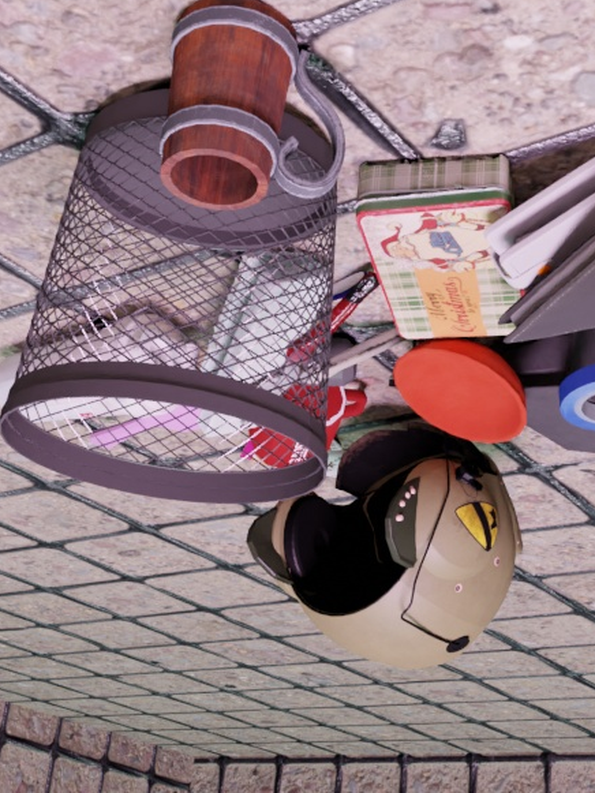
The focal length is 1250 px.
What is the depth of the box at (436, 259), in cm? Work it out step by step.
Opposite edges: (436, 157), (436, 338)
Real span ~ 14.0 cm
Span in pixels = 338 - 157 = 181 px
Distance from the camera = focal length * real span / span in pixels = 1250 * 14.0 / 181 = 96.7 cm
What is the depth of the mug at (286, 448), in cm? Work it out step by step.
Opposite edges: (244, 454), (364, 390)
Real span ~ 13.3 cm
Span in pixels = sqrt((364 - 244)**2 + (454 - 390)**2) = 136 px
Distance from the camera = focal length * real span / span in pixels = 1250 * 13.3 / 136 = 122.2 cm
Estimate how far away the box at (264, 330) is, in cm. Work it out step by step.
Opposite edges: (278, 250), (278, 395)
Real span ~ 12.5 cm
Span in pixels = 395 - 250 = 145 px
Distance from the camera = focal length * real span / span in pixels = 1250 * 12.5 / 145 = 107.8 cm
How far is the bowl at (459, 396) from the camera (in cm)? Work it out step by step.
Opposite edges: (396, 362), (526, 422)
Real span ~ 12.4 cm
Span in pixels = sqrt((526 - 396)**2 + (422 - 362)**2) = 143 px
Distance from the camera = focal length * real span / span in pixels = 1250 * 12.4 / 143 = 108.4 cm
